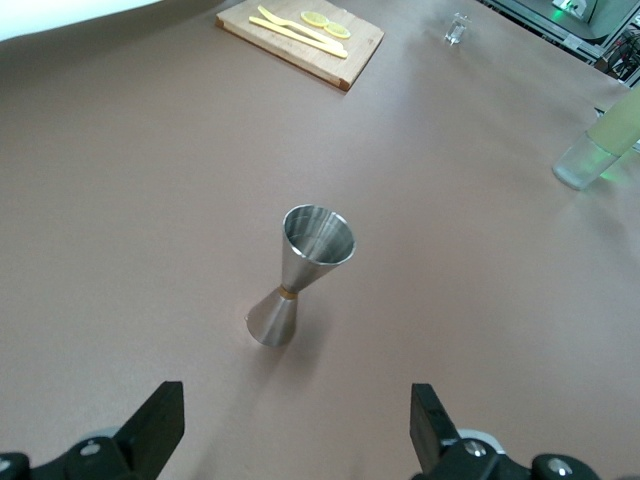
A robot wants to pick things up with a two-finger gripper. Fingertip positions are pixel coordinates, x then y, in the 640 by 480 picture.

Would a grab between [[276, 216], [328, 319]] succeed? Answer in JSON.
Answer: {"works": true}

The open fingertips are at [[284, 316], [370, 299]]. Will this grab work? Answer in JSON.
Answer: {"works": false, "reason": "slips"}

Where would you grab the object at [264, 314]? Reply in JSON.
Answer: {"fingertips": [[259, 237], [351, 286]]}

